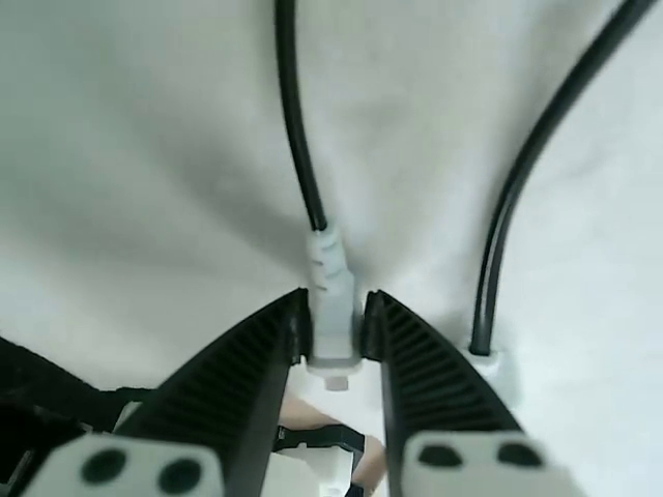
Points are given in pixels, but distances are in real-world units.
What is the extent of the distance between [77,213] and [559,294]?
127mm

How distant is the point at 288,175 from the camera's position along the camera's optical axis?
0.346ft

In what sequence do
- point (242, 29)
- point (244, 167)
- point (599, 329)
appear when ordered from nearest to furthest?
1. point (242, 29)
2. point (244, 167)
3. point (599, 329)

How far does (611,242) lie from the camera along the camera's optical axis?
0.107 metres

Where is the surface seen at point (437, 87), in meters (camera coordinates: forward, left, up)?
(0.088, -0.018, 0.030)

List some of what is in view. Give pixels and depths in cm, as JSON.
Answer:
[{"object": "two-prong plug", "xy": [329, 271], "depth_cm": 11.8}]

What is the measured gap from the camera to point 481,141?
0.309 ft

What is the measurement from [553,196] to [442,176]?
0.024 meters

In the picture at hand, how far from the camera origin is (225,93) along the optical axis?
0.307 ft

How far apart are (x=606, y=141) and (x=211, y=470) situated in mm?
92

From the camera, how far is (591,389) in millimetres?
148

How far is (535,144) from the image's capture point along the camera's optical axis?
9.1 centimetres

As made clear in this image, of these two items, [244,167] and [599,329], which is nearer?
[244,167]

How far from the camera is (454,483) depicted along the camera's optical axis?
70mm

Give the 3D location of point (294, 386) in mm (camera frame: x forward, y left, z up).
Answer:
(171, 17, -50)

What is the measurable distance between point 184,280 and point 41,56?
0.214 ft

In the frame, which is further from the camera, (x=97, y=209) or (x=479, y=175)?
(x=97, y=209)

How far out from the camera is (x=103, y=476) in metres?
0.071
